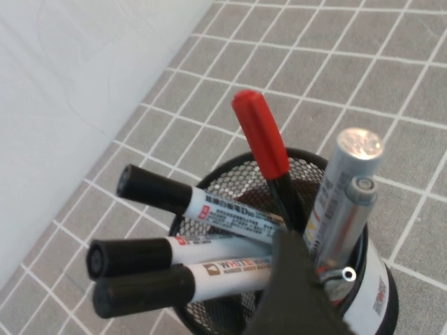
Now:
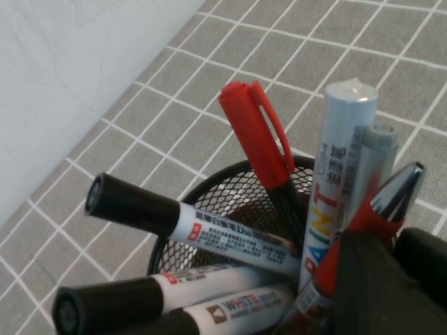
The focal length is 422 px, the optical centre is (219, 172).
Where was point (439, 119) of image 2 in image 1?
[415, 109]
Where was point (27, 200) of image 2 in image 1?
[53, 221]
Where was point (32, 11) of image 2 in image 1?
[43, 50]
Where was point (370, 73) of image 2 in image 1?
[351, 74]
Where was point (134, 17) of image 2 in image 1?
[134, 45]
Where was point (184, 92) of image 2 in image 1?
[186, 108]
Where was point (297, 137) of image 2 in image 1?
[289, 138]
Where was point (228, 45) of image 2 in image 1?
[222, 61]
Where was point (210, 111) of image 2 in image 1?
[211, 123]
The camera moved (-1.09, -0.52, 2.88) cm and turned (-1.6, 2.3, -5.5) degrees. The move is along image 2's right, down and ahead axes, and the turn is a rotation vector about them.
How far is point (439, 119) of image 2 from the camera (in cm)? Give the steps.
Same point in image 1: (415, 109)
Lens distortion: small
With the camera's turn undone = (415, 109) rotated by (1.6, -2.3, 5.5) degrees = (401, 116)
Shift in x = 401 - 439 = -38 px
Pixels from centre = 401 - 219 = 182 px
Depth = (focal length · move right - pixels from centre · move ahead) / shift = (422 · (-1.09) - 182 · 2.88) / (-38) = (-459.98 - 524.16) / (-38) = -984.14 / (-38) = 25.9 cm
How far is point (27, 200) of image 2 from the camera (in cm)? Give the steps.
Same point in image 1: (53, 221)
Lens distortion: small
With the camera's turn undone = (53, 221) rotated by (1.6, -2.3, 5.5) degrees = (30, 193)
Shift in y = 193 - 200 = -7 px, too small to triangulate
Depth ≈ 37.2 cm
